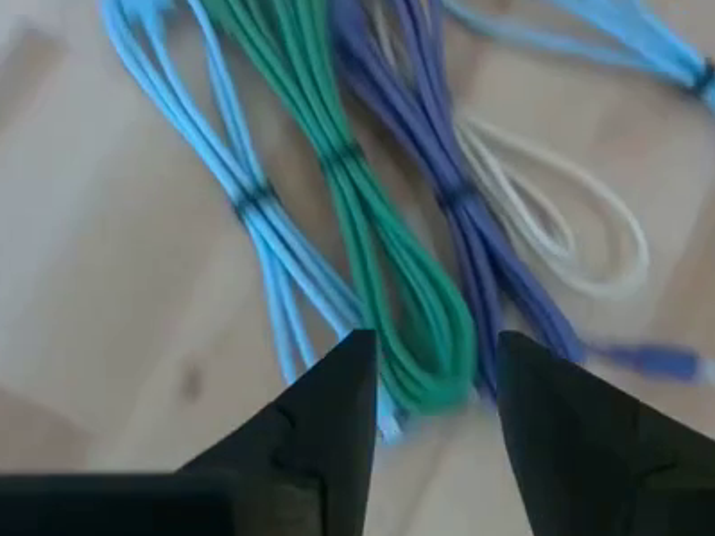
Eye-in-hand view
**I want to know how far the spot at pixel (x=518, y=201) is from the camera.**
Approximately 182 millimeters

**What depth would a depth sensor at the camera report for the spot at pixel (x=174, y=233)?**
Approximately 179 millimeters

**I'm wondering how far the spot at pixel (x=518, y=201) is from the spot at pixel (x=174, y=233).**
Approximately 107 millimeters

**Could you estimate how far the spot at pixel (x=189, y=119) is from the camera?**
Approximately 179 millimeters

**What's the depth to the spot at pixel (x=224, y=423)?**
Approximately 175 millimeters

**I wonder if the spot at pixel (x=624, y=273) is further away from the camera than the spot at pixel (x=672, y=450). Reply YES or NO.**
YES

**Is it more than 300 millimeters from the camera to the spot at pixel (x=706, y=217)? Reply YES or NO.**
NO

**How far is the spot at pixel (x=224, y=423) to the spot at pixel (x=624, y=273)?**
Approximately 133 millimeters

